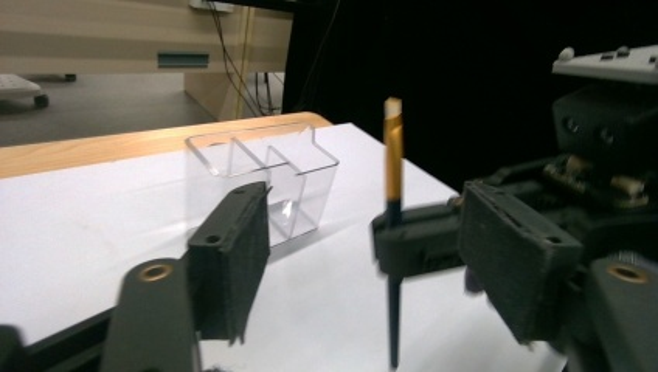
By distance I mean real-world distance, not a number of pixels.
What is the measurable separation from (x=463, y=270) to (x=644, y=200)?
24.6 cm

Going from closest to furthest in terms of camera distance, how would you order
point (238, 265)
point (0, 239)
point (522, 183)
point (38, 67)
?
1. point (238, 265)
2. point (522, 183)
3. point (0, 239)
4. point (38, 67)

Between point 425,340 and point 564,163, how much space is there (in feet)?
0.610

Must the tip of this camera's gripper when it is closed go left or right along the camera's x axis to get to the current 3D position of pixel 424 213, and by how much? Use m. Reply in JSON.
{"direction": "right", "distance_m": 0.036}

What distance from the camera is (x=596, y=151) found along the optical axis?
0.152m

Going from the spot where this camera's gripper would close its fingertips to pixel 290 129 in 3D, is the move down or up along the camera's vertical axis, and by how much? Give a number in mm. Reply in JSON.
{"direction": "up", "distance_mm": 64}

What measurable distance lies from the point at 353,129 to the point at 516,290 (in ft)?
1.849

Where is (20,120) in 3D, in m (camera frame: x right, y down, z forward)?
(-1.258, -0.269, 1.365)

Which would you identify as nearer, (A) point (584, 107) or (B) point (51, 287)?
(A) point (584, 107)

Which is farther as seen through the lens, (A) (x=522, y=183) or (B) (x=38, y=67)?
(B) (x=38, y=67)

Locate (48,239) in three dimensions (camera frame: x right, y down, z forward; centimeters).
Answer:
(-23.4, 4.5, 27.8)

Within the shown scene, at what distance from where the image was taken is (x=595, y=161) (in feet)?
0.507

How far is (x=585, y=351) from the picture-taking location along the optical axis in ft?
0.201

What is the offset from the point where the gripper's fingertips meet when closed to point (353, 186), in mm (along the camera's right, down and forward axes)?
(23, -6, 346)

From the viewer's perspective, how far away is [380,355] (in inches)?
10.39

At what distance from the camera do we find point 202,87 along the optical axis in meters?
1.792

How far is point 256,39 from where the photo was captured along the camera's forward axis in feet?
4.877

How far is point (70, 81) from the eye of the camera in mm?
1727

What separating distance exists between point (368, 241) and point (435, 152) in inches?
34.13

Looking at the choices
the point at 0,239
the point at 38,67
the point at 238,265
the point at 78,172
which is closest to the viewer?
the point at 238,265

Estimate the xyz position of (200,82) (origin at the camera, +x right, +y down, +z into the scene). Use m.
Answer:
(-0.682, -0.549, 1.788)

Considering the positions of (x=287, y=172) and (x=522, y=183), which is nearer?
(x=522, y=183)

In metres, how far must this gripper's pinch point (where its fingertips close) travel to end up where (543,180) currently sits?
0.118

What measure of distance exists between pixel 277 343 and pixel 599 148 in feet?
0.765

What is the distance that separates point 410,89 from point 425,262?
1.119 metres

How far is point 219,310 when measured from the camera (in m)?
0.072

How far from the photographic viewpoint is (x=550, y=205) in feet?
0.536
